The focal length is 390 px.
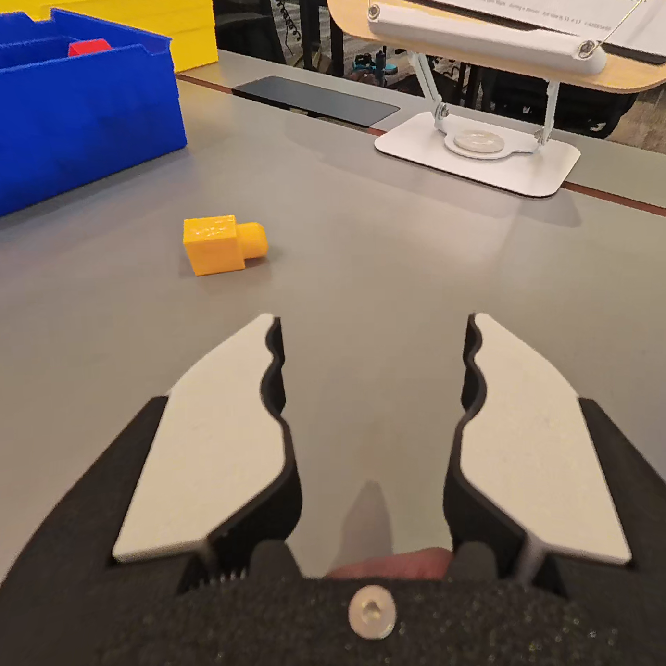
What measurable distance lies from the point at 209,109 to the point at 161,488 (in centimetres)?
62.6

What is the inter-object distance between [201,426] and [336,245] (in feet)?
0.916

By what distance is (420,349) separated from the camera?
25.6cm

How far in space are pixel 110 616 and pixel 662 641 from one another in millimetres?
73

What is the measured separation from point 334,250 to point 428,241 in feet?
0.281

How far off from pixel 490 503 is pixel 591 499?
0.059ft

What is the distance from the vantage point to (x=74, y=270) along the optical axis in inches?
12.99

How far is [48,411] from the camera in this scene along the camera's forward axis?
0.787ft

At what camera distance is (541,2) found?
302mm

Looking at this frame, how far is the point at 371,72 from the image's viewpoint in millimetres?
2965

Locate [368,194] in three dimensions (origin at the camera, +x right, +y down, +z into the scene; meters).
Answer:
(0.041, -0.143, 0.403)

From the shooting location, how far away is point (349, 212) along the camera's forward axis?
1.245 feet

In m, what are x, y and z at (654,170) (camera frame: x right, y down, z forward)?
(0.391, -0.197, 0.428)

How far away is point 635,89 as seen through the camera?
0.927 feet

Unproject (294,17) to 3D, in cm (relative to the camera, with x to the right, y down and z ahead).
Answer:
(-33.0, -316.2, 404.3)

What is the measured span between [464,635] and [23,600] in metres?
0.060

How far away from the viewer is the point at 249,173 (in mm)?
441

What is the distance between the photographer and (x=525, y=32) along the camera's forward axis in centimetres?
29.9
